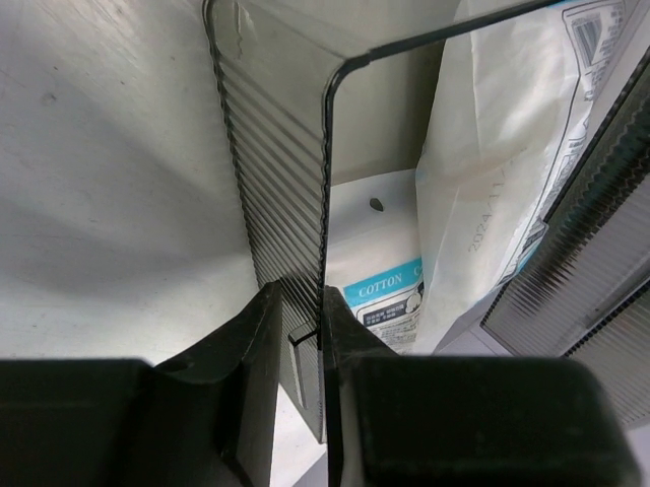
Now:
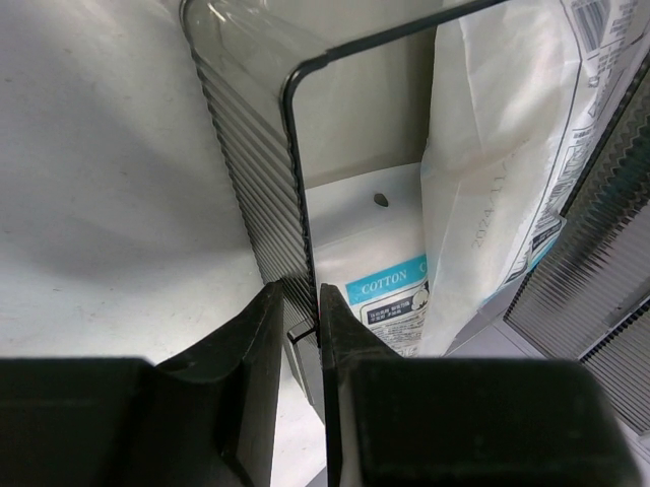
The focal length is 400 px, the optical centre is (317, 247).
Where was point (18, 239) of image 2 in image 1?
[101, 226]
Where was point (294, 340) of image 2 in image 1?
moved
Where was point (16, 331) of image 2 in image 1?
[81, 315]
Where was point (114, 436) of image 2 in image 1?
on the gripper
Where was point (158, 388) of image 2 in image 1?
on the gripper
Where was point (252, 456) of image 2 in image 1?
on the gripper
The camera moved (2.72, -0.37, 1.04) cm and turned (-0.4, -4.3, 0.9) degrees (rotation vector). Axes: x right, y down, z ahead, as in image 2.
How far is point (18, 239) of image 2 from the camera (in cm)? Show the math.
In image 1: (101, 226)
Lens distortion: small
Without the rotation = (101, 226) rotated by (0.4, 4.3, -0.9) degrees = (138, 227)
Shift in x = 138 - 18 = 120 px
Pixels from centre = 138 - 317 = -179 px
Depth = (focal length * move right - pixels from centre * move ahead) / shift = (400 * 2.72 - (-179) * 1.04) / 120 = (1088 - (-186.16)) / 120 = 1274.16 / 120 = 10.6 cm
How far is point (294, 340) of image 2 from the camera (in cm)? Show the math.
In image 1: it moved, so can't triangulate
Depth: about 15.5 cm
